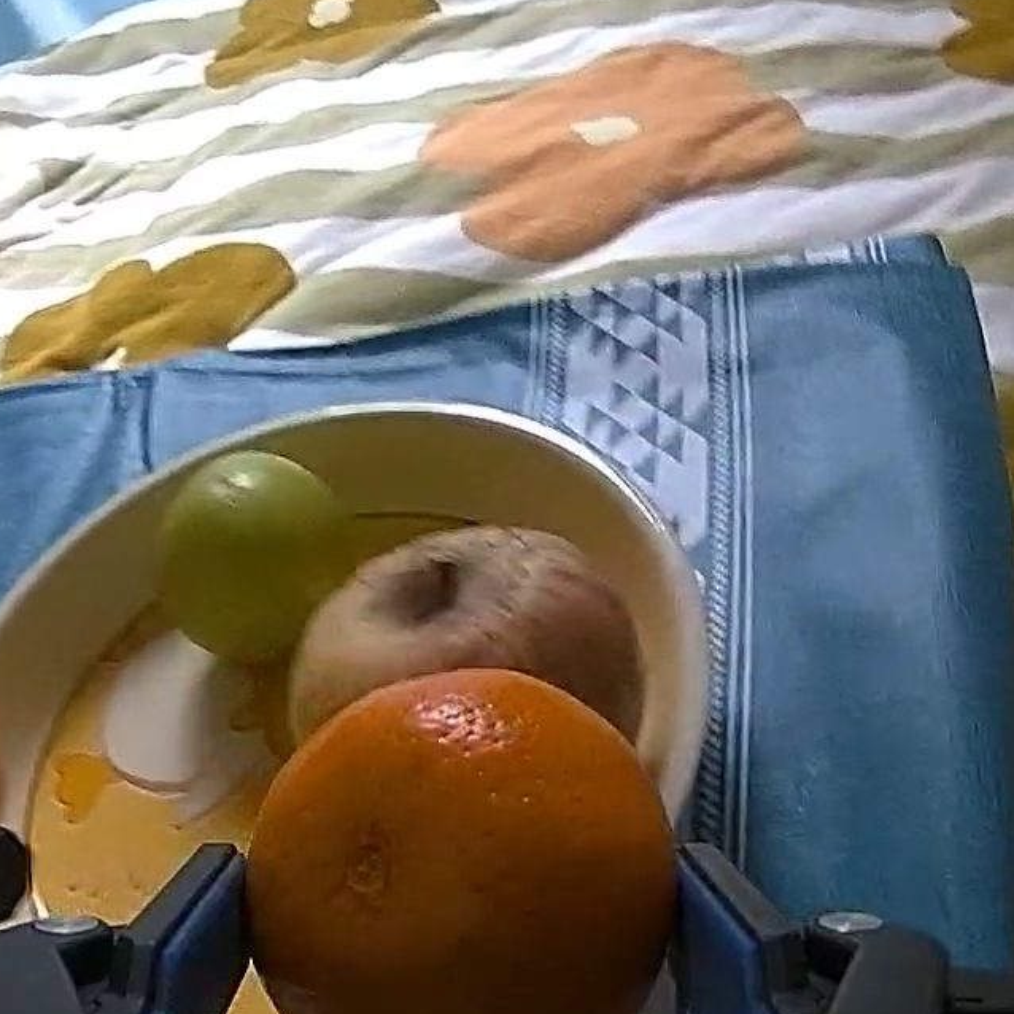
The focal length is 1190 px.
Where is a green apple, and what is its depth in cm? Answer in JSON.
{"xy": [259, 533], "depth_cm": 28.9}
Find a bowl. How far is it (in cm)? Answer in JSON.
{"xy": [75, 661], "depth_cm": 32.6}
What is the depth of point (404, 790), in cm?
12.0
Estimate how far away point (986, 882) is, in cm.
21.5
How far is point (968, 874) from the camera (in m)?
0.218
